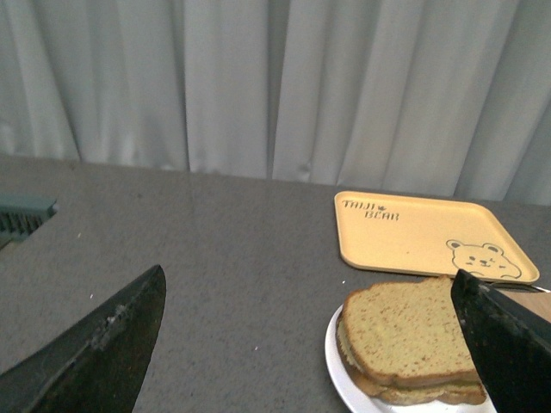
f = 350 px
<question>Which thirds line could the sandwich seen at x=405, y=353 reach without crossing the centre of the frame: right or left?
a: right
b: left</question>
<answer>a: right</answer>
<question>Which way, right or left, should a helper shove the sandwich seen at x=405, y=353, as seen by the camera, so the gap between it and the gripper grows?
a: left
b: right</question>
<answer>b: right</answer>
